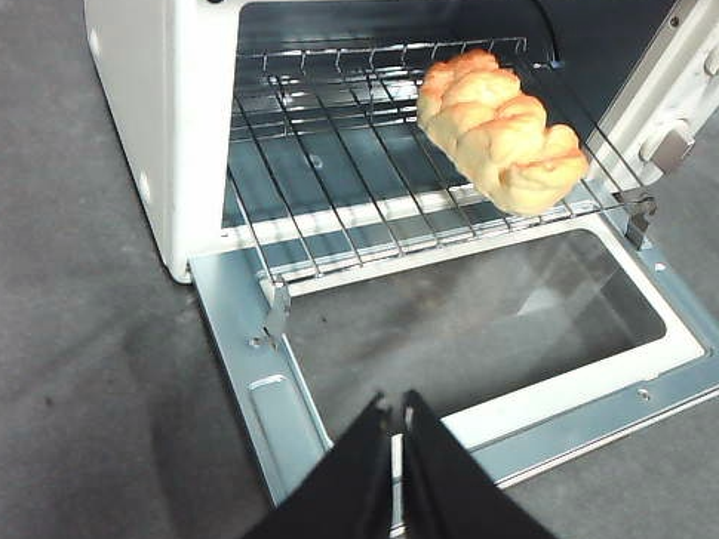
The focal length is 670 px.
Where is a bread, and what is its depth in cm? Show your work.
Pixel: (478, 116)
Endpoints: (430, 69), (563, 196)
Size in pixels = sqrt((563 - 430)^2 + (196 - 69)^2) = 184 px
Real size ≈ 10.8 cm
Distance = focal length * real size / size in pixels = 670 * 10.8 / 184 = 39.3 cm
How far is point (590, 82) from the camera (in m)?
0.45
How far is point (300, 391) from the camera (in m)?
0.32
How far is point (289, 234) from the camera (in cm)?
37.0
